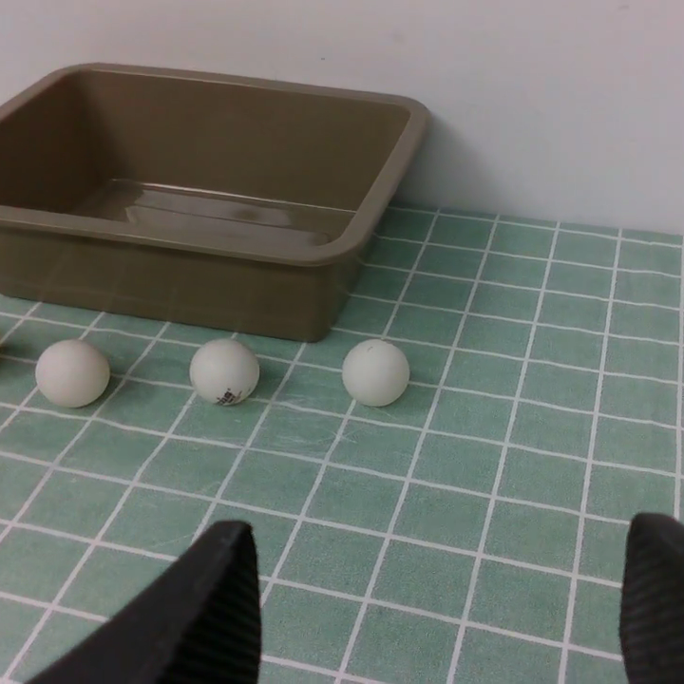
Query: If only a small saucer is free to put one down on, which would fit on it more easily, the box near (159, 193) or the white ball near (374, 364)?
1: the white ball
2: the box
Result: 1: the white ball
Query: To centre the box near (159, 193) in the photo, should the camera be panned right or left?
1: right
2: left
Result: 2: left
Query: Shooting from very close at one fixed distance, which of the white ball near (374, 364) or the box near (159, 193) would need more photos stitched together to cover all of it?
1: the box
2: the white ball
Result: 1: the box
